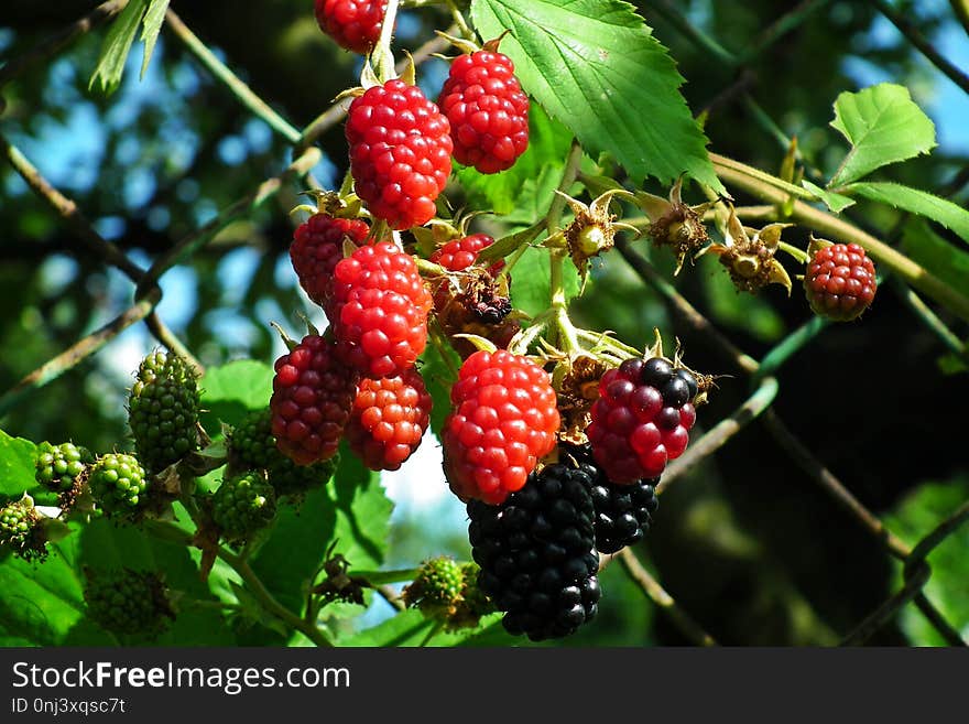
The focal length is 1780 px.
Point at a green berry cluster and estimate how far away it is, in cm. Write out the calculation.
Pixel: (163, 410)
Endpoints: (161, 469), (164, 353)
Apparent span = √((164 − 161)² + (469 − 353)²) = 116 px
Actual span ≈ 1.9 cm
Distance = focal length × actual span / apparent span = 1780 × 1.9 / 116 = 29.2 cm
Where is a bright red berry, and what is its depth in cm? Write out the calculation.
Pixel: (498, 425)
Endpoints: (477, 498), (516, 355)
Apparent span = √((516 − 477)² + (498 − 355)²) = 148 px
Actual span ≈ 2.3 cm
Distance = focal length × actual span / apparent span = 1780 × 2.3 / 148 = 27.7 cm
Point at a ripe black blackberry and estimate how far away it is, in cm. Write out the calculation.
Pixel: (541, 552)
Endpoints: (539, 640), (543, 468)
Apparent span = √((543 − 539)² + (640 − 468)²) = 172 px
Actual span ≈ 2.7 cm
Distance = focal length × actual span / apparent span = 1780 × 2.7 / 172 = 27.9 cm
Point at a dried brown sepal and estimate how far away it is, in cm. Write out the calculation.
Pixel: (675, 223)
Endpoints: (643, 191), (696, 251)
Apparent span = √((696 − 643)² + (251 − 191)²) = 80 px
Actual span ≈ 1.4 cm
Distance = focal length × actual span / apparent span = 1780 × 1.4 / 80 = 31.1 cm
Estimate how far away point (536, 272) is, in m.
0.36
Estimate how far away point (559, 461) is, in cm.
28.7
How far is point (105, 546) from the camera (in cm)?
32.9
